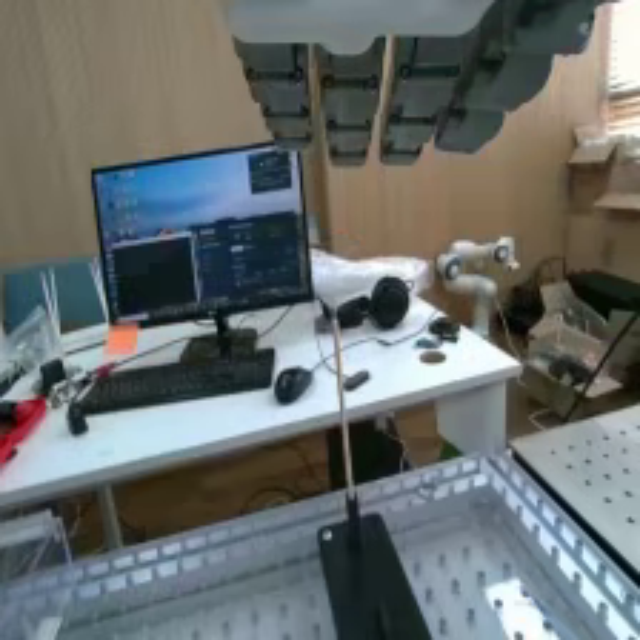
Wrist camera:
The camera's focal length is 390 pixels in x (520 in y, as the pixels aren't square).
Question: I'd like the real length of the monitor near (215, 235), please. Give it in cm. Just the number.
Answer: 53.5

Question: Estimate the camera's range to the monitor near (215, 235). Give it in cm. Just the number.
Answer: 101.8

